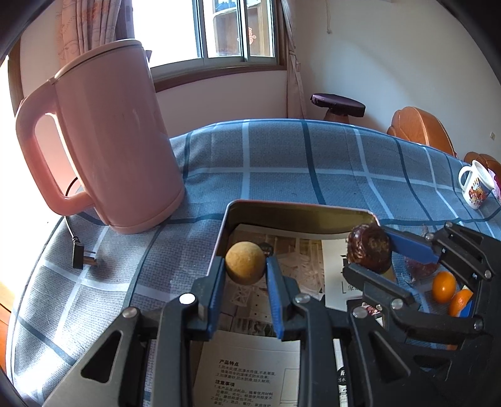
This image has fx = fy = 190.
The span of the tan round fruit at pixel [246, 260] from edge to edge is 0.024 metres.
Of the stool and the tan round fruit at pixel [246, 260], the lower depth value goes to the tan round fruit.
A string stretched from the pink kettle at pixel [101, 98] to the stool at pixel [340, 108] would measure 1.987 metres.
